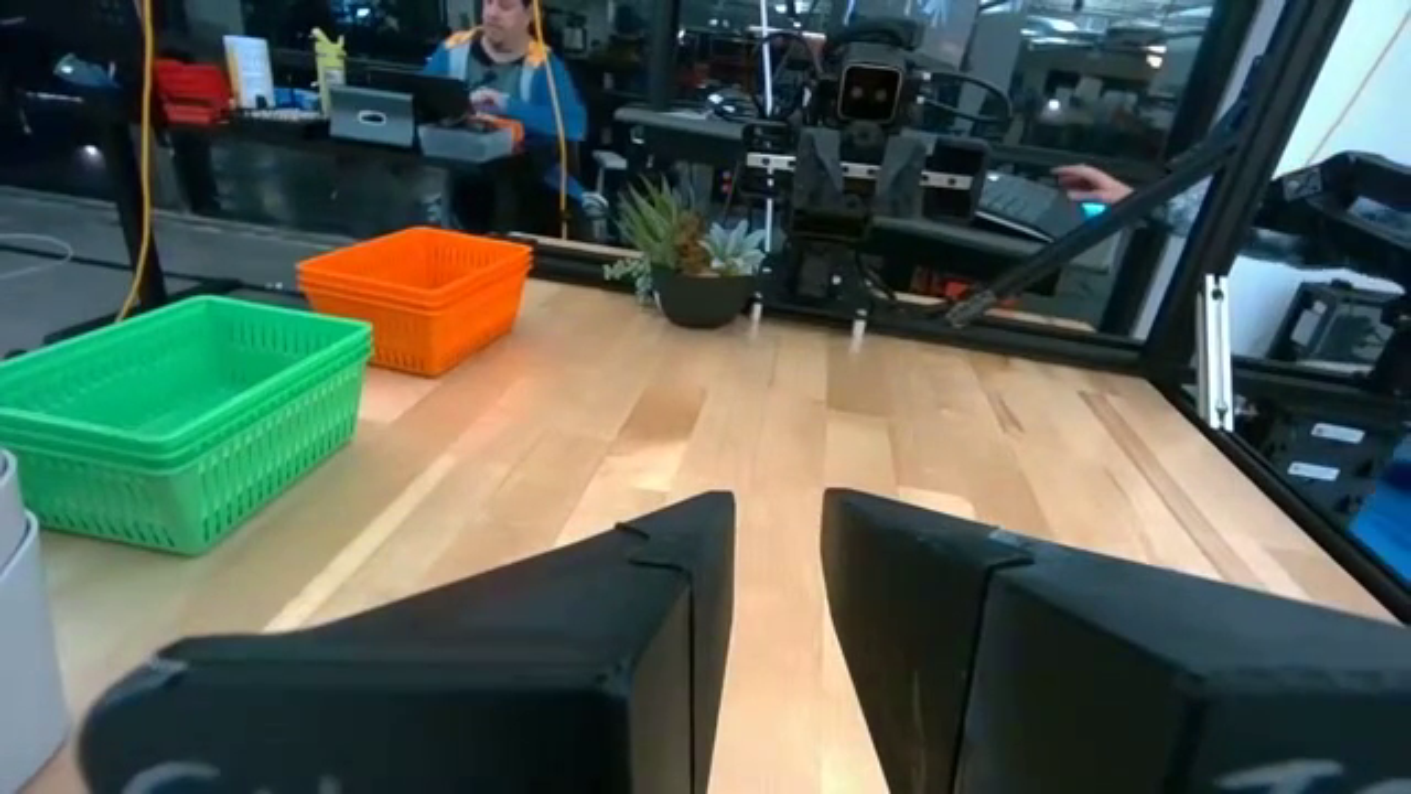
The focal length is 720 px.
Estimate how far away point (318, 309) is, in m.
0.528
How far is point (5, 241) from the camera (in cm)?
274.1
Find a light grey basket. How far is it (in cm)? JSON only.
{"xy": [47, 731], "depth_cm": 23.8}
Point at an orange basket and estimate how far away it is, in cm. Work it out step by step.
Position in the image: (437, 296)
Edges: (298, 276), (515, 318)
Size in the image = √((515 - 298)² + (318 - 276)²) = 221 px
Real size ≈ 17.1 cm
Distance from the camera = focal length × real size / size in the image = 720 × 17.1 / 221 = 55.7 cm
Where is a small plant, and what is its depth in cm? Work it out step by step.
Position in the image: (733, 245)
Edges: (704, 248), (761, 248)
Size in the image = 761 - 704 = 57 px
Real size ≈ 5.4 cm
Distance from the camera = focal length × real size / size in the image = 720 × 5.4 / 57 = 68.2 cm
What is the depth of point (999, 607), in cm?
6.1
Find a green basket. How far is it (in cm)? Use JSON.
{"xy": [128, 444], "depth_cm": 30.0}
